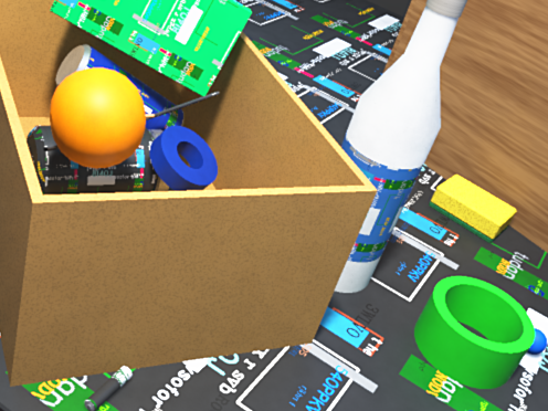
[request] Can you tell how far the spot at (445,97) is from the camera?
[reply] 963 millimetres
[request] distance the battery near (107,389) and the spot at (153,318)
[reply] 61 millimetres
[request] Work out whether the bottle near (399,129) or the battery near (107,389) is the more distant one.
[reply] the bottle
